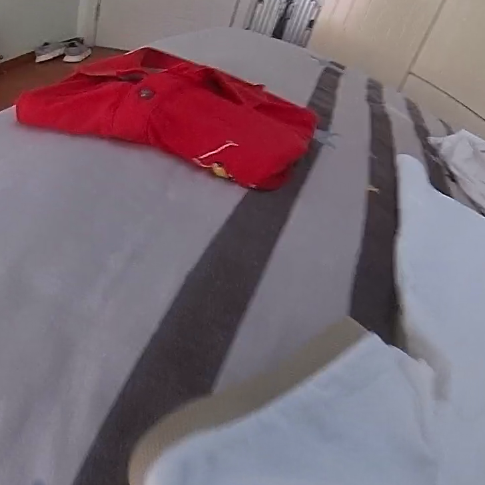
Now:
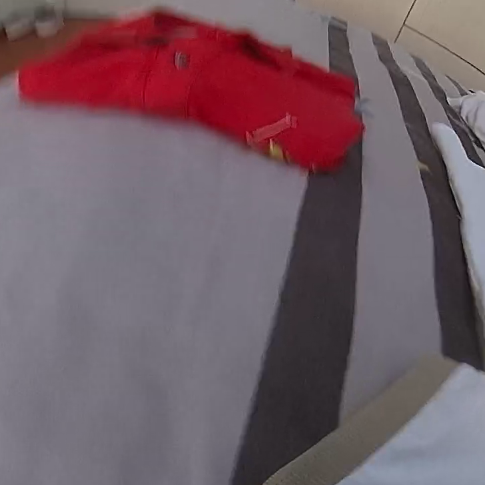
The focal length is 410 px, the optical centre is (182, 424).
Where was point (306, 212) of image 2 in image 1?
[233, 217]
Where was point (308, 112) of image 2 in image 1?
[252, 139]
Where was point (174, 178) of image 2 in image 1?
[126, 189]
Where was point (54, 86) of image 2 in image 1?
[48, 115]
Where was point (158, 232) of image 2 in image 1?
[103, 225]
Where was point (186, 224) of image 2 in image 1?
[126, 221]
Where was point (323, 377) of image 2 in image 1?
[218, 333]
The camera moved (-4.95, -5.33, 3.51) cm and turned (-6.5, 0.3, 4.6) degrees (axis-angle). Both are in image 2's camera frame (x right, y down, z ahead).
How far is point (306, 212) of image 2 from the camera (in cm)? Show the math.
Match in image 1: (233, 217)
Lens distortion: too large to triangulate
Depth ≈ 20.7 cm
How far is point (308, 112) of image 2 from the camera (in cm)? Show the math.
Match in image 1: (252, 139)
Lens distortion: too large to triangulate
Depth ≈ 20.7 cm
